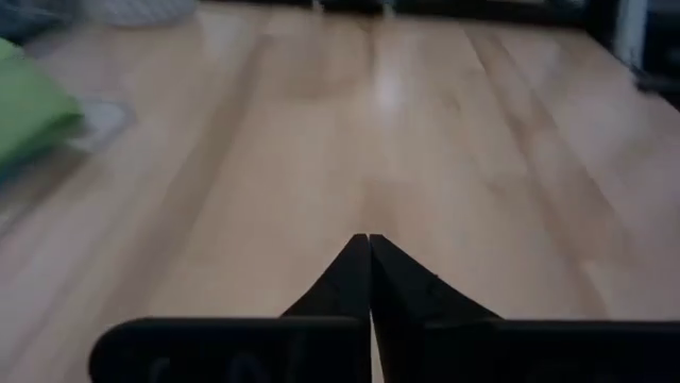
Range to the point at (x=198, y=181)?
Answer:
248 mm
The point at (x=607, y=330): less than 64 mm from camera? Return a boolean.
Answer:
true
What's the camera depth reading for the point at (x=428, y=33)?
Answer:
486 mm
